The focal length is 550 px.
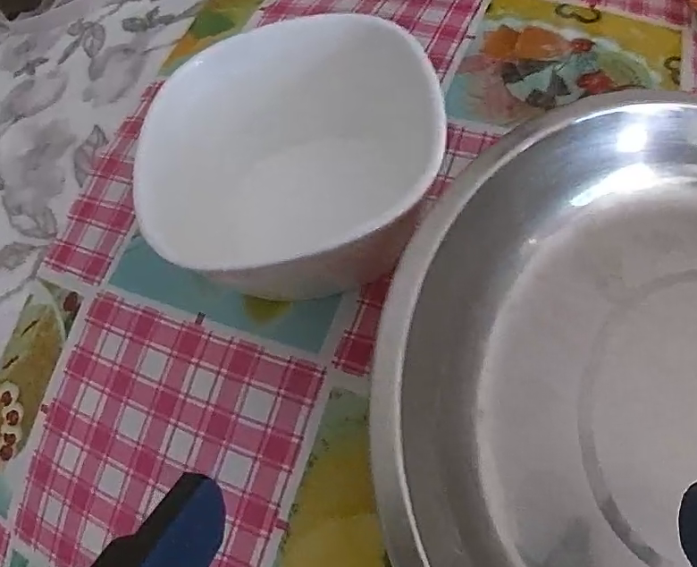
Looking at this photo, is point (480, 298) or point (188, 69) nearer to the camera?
point (480, 298)

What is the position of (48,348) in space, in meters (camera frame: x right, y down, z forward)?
(-0.149, 0.029, 0.240)

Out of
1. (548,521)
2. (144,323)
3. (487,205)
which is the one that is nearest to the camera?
(548,521)

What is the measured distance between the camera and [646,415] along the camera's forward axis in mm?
152

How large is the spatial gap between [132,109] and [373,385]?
24.4 cm

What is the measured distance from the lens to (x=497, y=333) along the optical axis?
168 millimetres

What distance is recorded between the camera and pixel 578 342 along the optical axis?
0.539 ft

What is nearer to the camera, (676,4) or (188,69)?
(188,69)

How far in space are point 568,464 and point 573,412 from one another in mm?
16

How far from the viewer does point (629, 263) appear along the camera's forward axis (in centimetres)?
17.3

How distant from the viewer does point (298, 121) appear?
0.797 feet

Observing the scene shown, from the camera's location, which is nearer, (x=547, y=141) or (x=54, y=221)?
(x=547, y=141)

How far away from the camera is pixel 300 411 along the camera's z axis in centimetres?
20.5

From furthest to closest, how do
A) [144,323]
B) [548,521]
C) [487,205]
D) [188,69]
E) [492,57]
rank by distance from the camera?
[492,57] → [144,323] → [188,69] → [487,205] → [548,521]

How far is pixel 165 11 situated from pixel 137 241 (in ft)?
0.617

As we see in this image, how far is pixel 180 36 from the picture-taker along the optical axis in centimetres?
31.7

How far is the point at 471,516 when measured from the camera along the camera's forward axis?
14.3 cm

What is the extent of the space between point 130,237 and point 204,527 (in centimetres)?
18.9

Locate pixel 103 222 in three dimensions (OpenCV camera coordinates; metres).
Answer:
(-0.128, -0.032, 0.264)

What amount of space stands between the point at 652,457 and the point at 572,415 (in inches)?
1.21

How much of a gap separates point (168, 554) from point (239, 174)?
0.191 meters

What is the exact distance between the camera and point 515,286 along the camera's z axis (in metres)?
0.173

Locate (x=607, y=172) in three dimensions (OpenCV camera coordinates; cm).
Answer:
(9.1, -4.1, 17.7)
